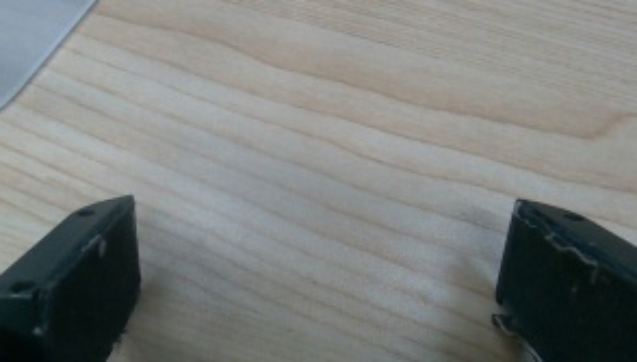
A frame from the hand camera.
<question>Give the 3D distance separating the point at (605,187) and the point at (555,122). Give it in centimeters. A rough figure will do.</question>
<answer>~2 cm</answer>
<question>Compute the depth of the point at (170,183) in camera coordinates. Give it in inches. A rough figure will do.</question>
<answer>~4 in</answer>
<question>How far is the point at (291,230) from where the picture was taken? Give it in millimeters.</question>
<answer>~109 mm</answer>
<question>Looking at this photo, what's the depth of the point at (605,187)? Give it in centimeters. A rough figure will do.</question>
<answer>~12 cm</answer>
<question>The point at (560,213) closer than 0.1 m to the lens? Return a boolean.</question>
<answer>true</answer>
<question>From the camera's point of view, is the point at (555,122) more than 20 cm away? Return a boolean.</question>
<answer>false</answer>
